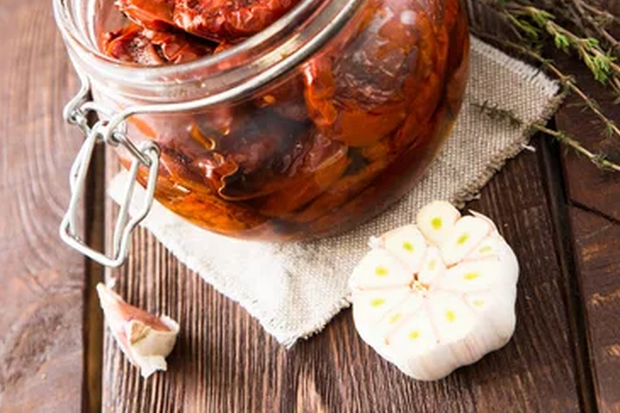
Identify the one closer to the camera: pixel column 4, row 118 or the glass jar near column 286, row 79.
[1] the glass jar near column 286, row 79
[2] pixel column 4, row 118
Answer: [1] the glass jar near column 286, row 79
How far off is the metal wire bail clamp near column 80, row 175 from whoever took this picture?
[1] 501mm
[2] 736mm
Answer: [1] 501mm
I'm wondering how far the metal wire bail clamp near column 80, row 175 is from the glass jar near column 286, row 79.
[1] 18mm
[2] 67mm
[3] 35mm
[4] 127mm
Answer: [2] 67mm
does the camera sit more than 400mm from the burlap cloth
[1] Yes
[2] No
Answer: [1] Yes
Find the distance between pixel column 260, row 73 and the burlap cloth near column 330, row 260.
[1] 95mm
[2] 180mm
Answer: [1] 95mm
